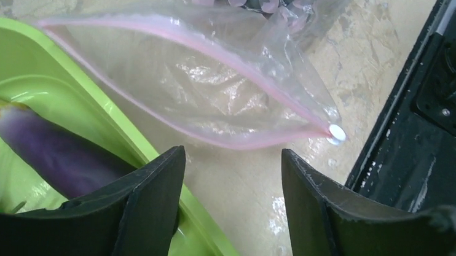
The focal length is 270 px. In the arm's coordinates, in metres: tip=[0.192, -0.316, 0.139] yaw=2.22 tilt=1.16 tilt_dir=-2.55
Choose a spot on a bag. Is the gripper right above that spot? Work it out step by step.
Bag: pixel (206, 64)
Spot straight below the gripper: (218, 173)
Error right in the picture: about -0.019 m
Error up in the picture: about 0.116 m
Picture right, in the arm's axes = (cos(yaw), sin(yaw)) = (cos(2.22), sin(2.22)) = (-0.605, 0.797)
Picture up, in the arm's axes = (-sin(yaw), cos(yaw)) = (-0.797, -0.605)
Move = error right * picture right + error up * picture up = -0.019 * (-0.605, 0.797) + 0.116 * (-0.797, -0.605) = (-0.081, -0.085) m
Target = tip + move = (0.192, -0.316) + (-0.081, -0.085) = (0.111, -0.401) m
Length of the move = sqrt((-0.081)^2 + (-0.085)^2) = 0.117 m
Lined up (within 0.02 m)? 0.117 >= 0.02, so no
